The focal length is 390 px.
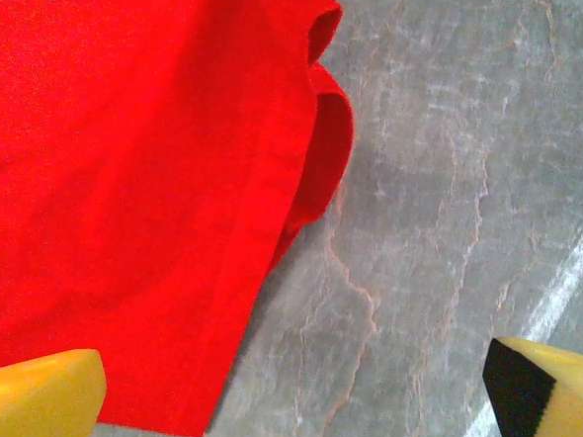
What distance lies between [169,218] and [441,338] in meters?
0.18

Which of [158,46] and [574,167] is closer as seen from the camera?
[574,167]

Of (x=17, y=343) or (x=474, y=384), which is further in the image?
(x=17, y=343)

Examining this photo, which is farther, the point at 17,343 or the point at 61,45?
the point at 61,45

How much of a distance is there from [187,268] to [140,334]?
5.0cm

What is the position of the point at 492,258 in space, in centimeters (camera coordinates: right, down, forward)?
(11.7, 2.3, 22.7)

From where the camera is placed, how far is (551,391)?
7.3 cm

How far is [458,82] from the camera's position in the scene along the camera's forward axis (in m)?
0.25

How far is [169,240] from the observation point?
248 millimetres

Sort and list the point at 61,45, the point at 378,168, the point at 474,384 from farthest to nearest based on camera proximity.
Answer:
1. the point at 61,45
2. the point at 378,168
3. the point at 474,384

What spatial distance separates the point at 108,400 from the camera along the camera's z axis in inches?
9.29

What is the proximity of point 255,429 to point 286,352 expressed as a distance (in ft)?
0.15

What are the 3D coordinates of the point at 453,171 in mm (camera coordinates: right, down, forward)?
(100, -29, 240)

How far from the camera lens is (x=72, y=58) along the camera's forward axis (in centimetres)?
28.5

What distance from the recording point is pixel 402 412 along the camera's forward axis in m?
0.22

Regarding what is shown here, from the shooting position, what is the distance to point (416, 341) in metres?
0.22

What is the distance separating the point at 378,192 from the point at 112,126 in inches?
7.34

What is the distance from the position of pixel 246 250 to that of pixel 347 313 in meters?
0.07

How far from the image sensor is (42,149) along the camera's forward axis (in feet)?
0.89

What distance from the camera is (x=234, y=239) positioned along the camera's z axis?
0.798 feet

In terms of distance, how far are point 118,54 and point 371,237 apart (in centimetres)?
22.3

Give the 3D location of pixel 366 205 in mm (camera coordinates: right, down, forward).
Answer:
(47, -8, 243)

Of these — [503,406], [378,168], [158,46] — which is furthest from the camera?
[158,46]
